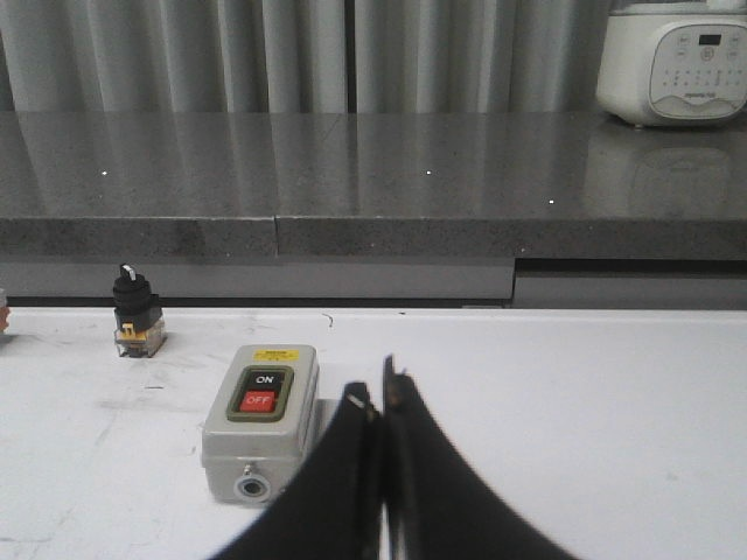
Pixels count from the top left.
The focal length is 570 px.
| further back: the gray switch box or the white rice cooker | the white rice cooker |
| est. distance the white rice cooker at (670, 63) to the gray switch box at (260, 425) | 775 millimetres |
